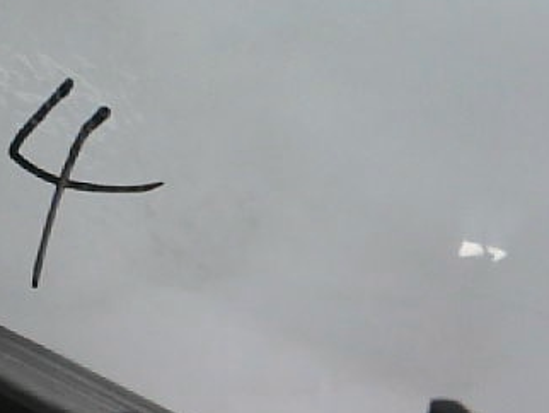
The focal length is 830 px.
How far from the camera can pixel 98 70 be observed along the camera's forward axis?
1.044 ft

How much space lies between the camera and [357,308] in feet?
0.950

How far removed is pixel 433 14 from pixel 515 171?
0.058 metres

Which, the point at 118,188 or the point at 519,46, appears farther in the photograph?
the point at 118,188

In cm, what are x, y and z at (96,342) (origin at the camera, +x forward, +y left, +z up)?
(32.3, 6.9, -5.3)

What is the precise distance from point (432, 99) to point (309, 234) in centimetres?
6.3

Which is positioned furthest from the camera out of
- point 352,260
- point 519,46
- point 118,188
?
point 118,188

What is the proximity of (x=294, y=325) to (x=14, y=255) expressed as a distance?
11.8cm

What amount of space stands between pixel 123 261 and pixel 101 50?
80 millimetres

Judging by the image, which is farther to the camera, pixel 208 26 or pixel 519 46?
pixel 208 26

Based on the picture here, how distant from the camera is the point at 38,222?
329 millimetres

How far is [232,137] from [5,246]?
0.105 meters

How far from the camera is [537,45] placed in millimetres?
267

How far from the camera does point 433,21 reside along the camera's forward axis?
0.277 metres

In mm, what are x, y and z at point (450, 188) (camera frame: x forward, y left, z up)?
(278, -59, 6)

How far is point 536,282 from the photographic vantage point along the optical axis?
0.885 feet

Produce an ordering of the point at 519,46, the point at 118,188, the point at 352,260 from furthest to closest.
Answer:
1. the point at 118,188
2. the point at 352,260
3. the point at 519,46

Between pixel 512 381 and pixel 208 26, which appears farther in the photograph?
pixel 208 26

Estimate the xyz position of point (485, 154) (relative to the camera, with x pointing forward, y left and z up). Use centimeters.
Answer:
(27.4, -6.9, 1.7)

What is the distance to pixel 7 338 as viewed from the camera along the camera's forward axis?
33.4cm

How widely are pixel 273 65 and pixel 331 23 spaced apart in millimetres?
25

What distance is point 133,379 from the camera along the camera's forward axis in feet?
1.047

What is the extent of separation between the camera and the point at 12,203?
33.2 centimetres
